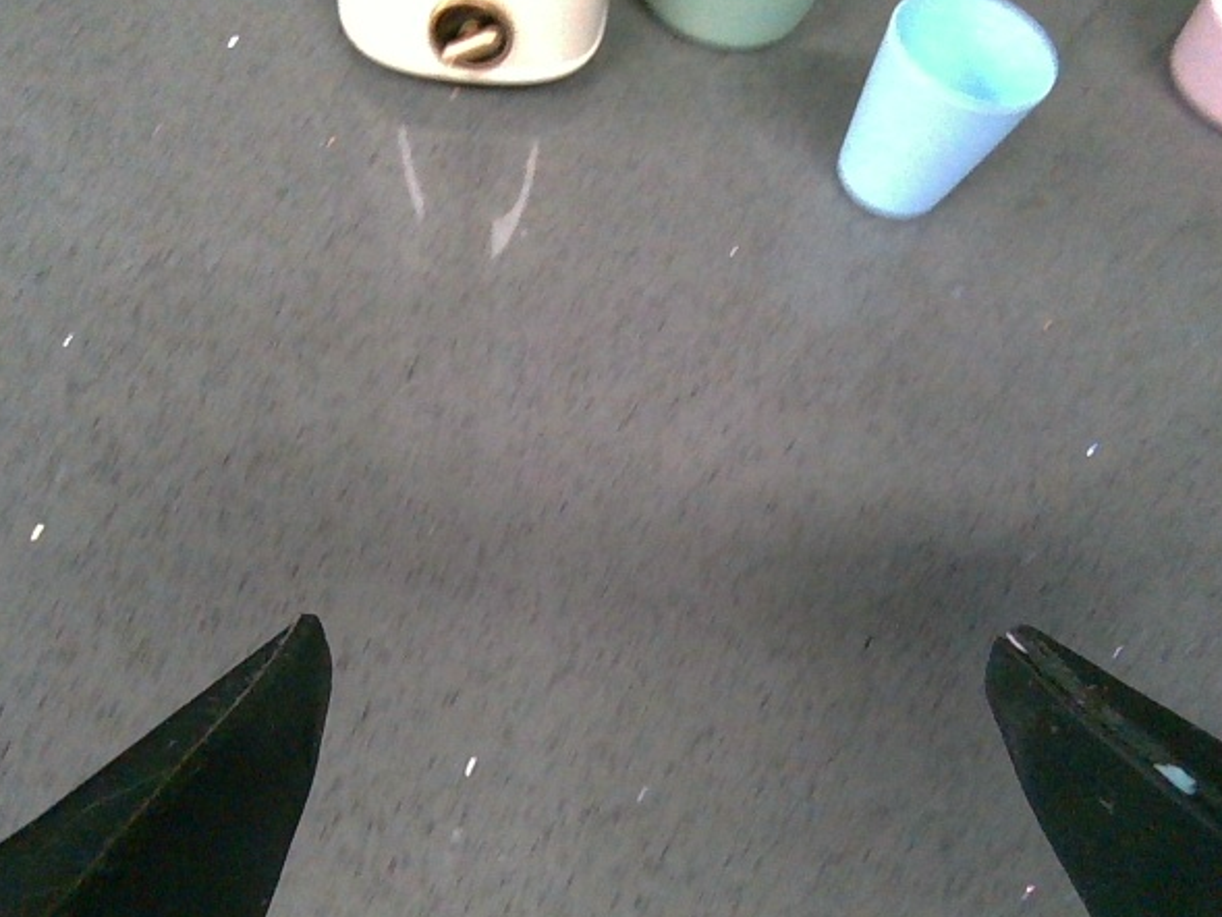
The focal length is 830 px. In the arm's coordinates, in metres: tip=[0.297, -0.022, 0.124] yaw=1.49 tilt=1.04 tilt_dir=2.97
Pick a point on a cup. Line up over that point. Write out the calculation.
Cup: pixel (963, 69)
Spot straight below the gripper: (501, 829)
Offset right in the image ≈ 0.197 m
Offset up in the image ≈ 0.332 m
Image right, in the arm's axes = (cos(yaw), sin(yaw)) = (cos(1.49), sin(1.49)) = (0.081, 0.997)
Image up, in the arm's axes = (-sin(yaw), cos(yaw)) = (-0.997, 0.081)
Move = offset right * image right + offset up * image up = 0.197 * (0.081, 0.997) + 0.332 * (-0.997, 0.081) = (-0.315, 0.223) m
Goal = tip + move = (0.297, -0.022) + (-0.315, 0.223) = (-0.018, 0.201) m
Length of the move = sqrt((-0.315)^2 + 0.223^2) = 0.386 m
Already lined up (within 0.02 m)? 0.386 >= 0.02, so no
